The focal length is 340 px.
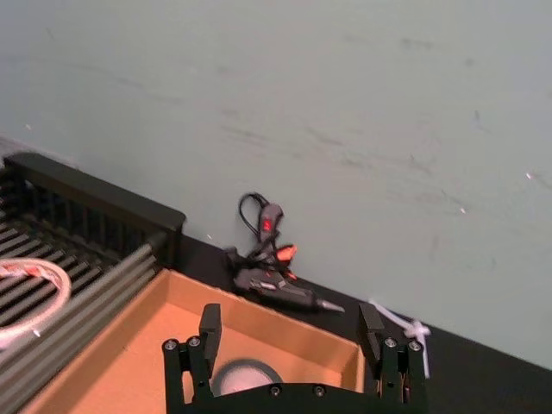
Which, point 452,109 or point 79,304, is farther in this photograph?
point 452,109

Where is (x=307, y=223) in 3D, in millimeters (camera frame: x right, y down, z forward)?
(34, 14, 395)

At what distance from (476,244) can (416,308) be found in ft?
0.346

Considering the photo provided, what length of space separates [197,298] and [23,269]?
16.6 centimetres

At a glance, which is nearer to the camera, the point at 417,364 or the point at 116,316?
the point at 417,364

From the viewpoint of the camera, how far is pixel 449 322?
0.398 m

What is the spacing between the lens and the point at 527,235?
33.2cm

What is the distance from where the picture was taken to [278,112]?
0.354 metres

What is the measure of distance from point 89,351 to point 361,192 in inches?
11.05

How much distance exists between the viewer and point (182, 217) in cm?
32.9

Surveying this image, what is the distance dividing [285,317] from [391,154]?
7.42 inches

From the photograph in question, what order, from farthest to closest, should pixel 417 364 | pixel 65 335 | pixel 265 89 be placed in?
pixel 265 89 > pixel 65 335 > pixel 417 364

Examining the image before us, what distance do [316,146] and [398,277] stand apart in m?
0.178

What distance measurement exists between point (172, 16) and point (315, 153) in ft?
0.672

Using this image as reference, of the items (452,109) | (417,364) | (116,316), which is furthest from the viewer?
(452,109)

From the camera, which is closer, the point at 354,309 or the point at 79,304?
the point at 79,304

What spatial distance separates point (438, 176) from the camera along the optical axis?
332 mm

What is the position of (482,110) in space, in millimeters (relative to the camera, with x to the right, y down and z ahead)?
(182, -90, 299)

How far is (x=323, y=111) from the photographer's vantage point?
33.9cm

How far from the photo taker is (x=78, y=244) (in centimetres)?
36.8

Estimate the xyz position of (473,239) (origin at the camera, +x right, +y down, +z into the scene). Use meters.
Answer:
(0.202, 0.028, 0.348)

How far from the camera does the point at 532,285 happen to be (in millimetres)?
351

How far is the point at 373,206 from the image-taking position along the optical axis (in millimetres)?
363
